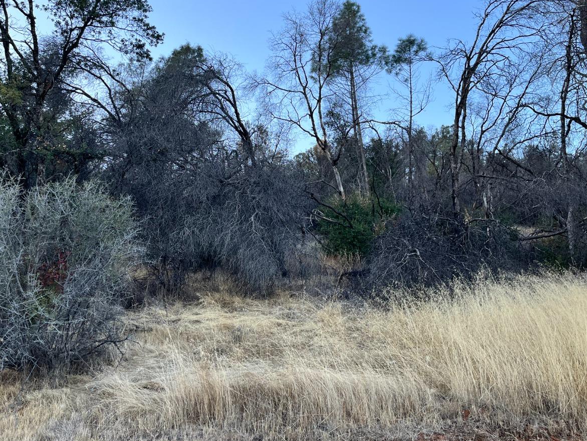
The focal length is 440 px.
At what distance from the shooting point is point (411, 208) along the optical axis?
10.5 m

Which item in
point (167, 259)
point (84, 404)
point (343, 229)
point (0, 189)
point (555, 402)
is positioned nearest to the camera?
point (555, 402)

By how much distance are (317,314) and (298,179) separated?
4248mm

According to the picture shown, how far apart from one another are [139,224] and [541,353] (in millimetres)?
8156

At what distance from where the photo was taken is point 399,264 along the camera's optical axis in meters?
8.89

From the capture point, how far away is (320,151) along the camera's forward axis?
19.9m

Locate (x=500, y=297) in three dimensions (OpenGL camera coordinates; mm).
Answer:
(2887, -1071, -6237)

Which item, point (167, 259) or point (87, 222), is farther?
point (167, 259)

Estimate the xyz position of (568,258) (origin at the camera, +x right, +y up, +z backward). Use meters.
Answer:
(7.10, -0.97, -11.49)

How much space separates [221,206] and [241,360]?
515cm

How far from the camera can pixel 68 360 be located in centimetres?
541

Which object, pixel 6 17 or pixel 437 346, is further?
pixel 6 17

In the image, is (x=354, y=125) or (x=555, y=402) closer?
(x=555, y=402)

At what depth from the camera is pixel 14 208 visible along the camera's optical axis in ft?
18.4

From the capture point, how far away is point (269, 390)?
4.41m

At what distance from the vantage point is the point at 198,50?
14.8 m

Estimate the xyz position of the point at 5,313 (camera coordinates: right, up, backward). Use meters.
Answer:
(-3.25, -1.04, -5.09)

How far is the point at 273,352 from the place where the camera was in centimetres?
617

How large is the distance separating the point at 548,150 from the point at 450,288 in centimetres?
651

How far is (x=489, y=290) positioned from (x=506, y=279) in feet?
6.23

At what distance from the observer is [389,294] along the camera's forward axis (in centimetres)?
845

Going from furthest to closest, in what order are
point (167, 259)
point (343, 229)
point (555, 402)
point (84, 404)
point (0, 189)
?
point (343, 229)
point (167, 259)
point (0, 189)
point (84, 404)
point (555, 402)

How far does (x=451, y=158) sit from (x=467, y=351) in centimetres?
744
